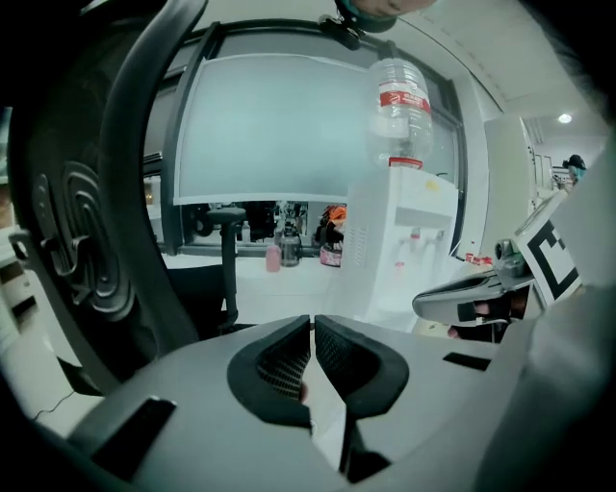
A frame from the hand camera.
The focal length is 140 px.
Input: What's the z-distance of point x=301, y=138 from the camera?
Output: about 0.811 m
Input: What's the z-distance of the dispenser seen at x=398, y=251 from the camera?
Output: about 0.374 m
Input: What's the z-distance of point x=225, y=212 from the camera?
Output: about 0.295 m
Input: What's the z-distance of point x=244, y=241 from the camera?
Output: about 1.092 m
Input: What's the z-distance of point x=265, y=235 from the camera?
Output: about 1.071 m
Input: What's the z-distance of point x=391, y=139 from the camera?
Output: about 0.347 m
